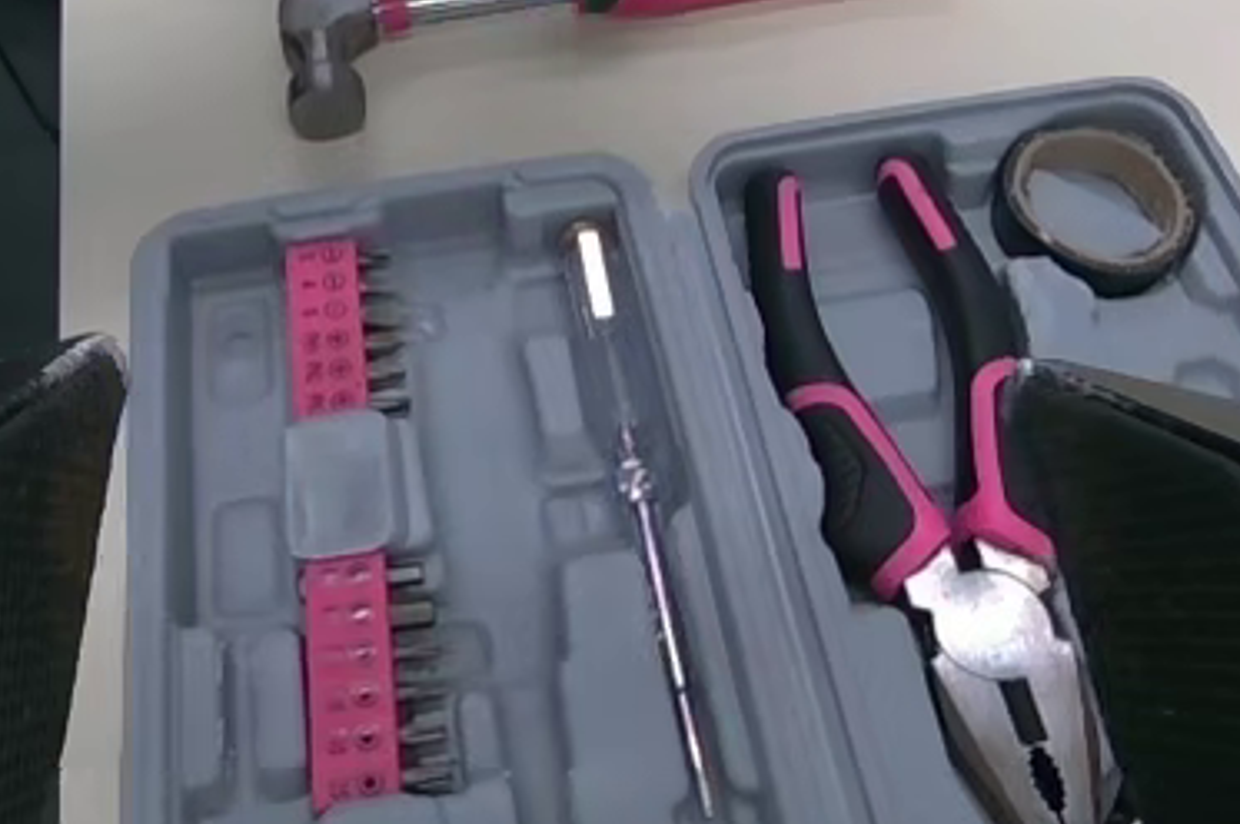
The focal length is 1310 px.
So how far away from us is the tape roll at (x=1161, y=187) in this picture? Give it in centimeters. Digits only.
29.0

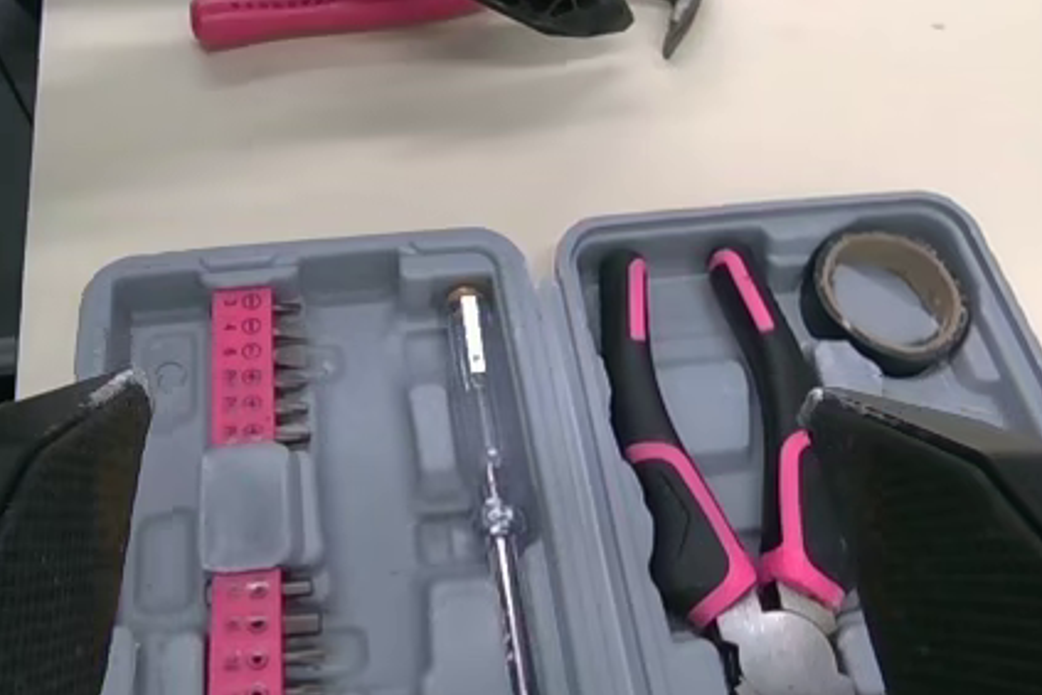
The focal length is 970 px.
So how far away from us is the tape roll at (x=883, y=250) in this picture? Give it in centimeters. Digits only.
26.5

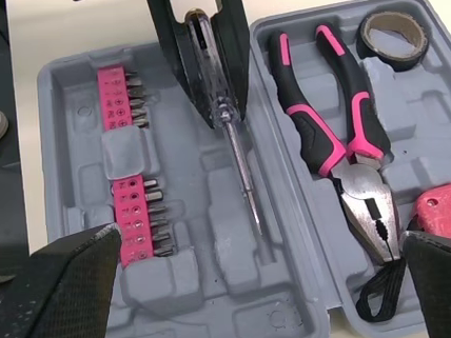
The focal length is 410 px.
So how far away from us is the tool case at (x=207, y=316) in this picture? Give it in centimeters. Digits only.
19.5

